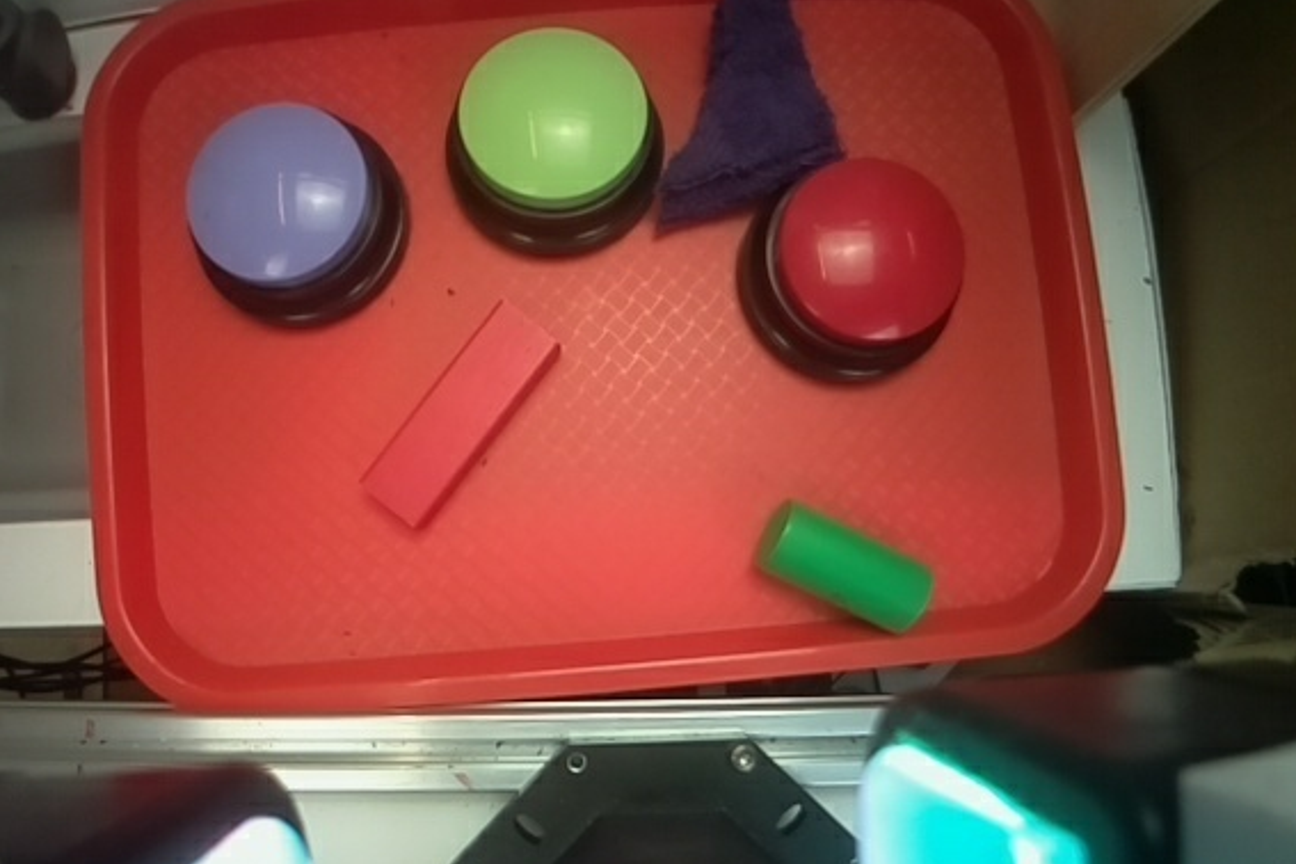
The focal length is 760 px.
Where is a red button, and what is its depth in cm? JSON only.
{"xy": [862, 252], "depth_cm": 26.3}
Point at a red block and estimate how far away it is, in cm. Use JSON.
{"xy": [462, 412], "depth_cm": 28.6}
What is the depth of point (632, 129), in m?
0.271
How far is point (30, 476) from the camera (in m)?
0.298
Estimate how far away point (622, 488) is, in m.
0.298
